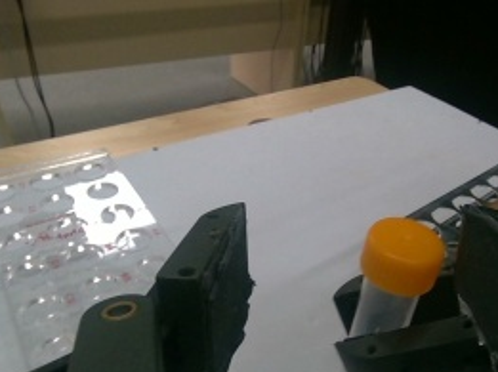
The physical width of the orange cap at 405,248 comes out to 2.0 centimeters.
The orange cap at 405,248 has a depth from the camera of 11.0 centimeters.
